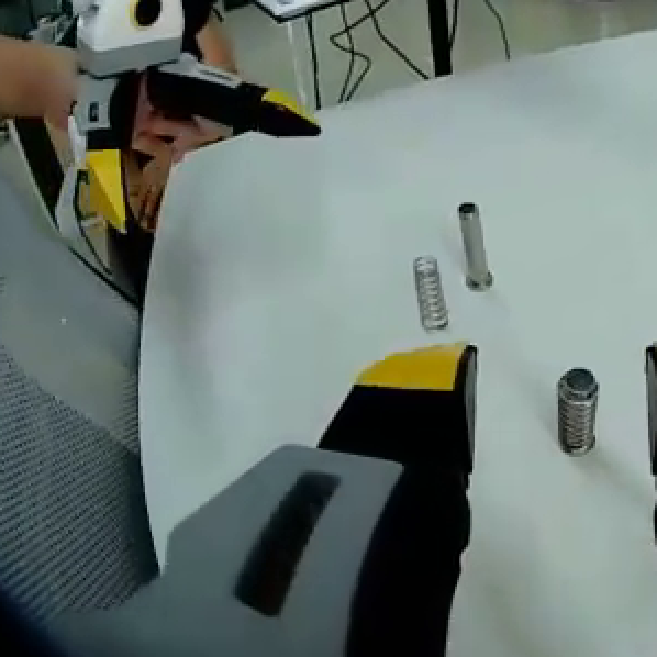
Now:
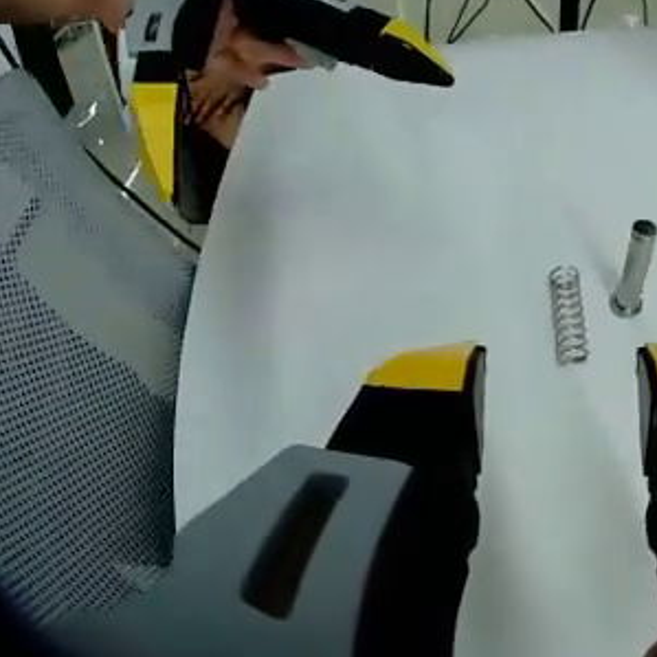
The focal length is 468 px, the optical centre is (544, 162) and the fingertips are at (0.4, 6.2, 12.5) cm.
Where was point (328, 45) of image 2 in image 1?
[224, 117]
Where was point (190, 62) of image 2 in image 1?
[120, 142]
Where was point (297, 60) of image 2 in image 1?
[202, 132]
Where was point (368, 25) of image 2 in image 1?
[251, 97]
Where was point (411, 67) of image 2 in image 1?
[288, 124]
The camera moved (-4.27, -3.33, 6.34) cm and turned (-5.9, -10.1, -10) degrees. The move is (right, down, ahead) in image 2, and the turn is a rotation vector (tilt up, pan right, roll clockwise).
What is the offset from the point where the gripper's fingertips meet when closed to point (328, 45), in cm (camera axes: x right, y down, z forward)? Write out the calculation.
Match in image 1: (224, 117)
Lens distortion: too large to triangulate
Estimated depth ≈ 22.1 cm
Right of the camera ≈ -11.3 cm
Down from the camera ≈ -6.2 cm
Offset = (right, down, depth) − fingertips = (-11.3, -6.2, 22.1) − (0.4, 6.2, 12.5) = (-11.7, -12.4, 9.6) cm
Between the fingers? no
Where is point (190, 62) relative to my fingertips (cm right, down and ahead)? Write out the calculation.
Match in image 1: (120, 142)
Lens distortion: too large to triangulate
Estimated depth ≈ 17.4 cm
Right of the camera ≈ -17.2 cm
Down from the camera ≈ -4.8 cm
Offset = (right, down, depth) − fingertips = (-17.2, -4.8, 17.4) − (0.4, 6.2, 12.5) = (-17.6, -11.0, 4.9) cm
Between the fingers? no
